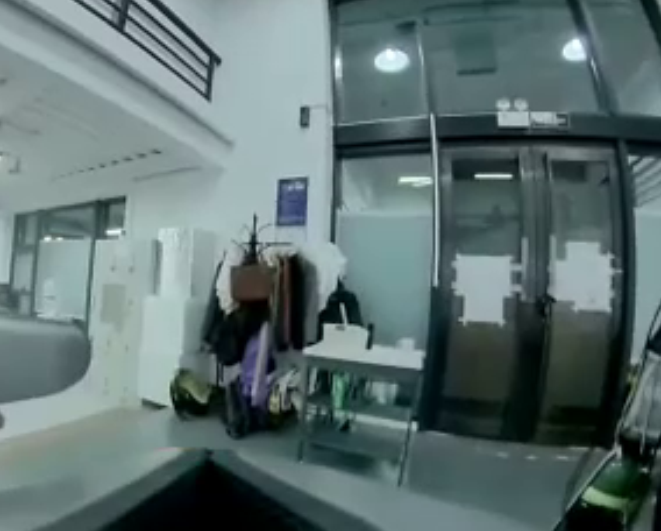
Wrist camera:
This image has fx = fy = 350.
For this image, determine the depth of the point at [292, 220]. (in m) A rough figure will do.
3.1
Quick sanity check: the point at [115, 322] more than 4.6 m out from the camera? Return a boolean.
False
Is the distance from the camera to the point at [231, 227] smaller than the distance from the camera to the point at [110, 443]? Return a boolean.
False
Let me know the depth of the point at [219, 343]. (in m) A rough figure will do.
2.6
How far away does the point at [408, 82] sit from the point where this was shot (m)? A rough figure will do.
3.3
